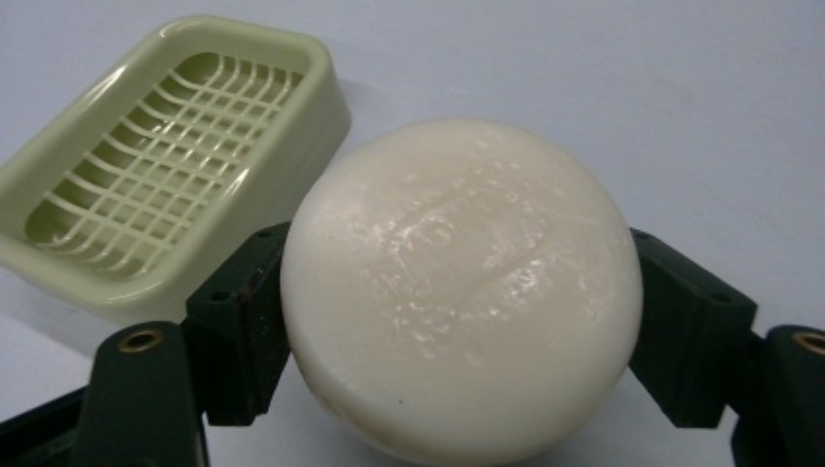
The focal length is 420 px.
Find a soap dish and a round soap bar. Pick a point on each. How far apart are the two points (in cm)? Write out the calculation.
Soap dish: at (176, 162), depth ≈ 15.8 cm
Round soap bar: at (462, 277), depth ≈ 6.2 cm
Difference in the image plane ≈ 10.1 cm
Depth difference = 15.8 − 6.2 = 9.6 cm
Straight-line distance = √(difference in the image plane² + depth difference²) = √(10.1² + 9.6²) = 13.9 cm
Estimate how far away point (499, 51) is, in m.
0.20
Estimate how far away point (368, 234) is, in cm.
6.6
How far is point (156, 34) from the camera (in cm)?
17.4
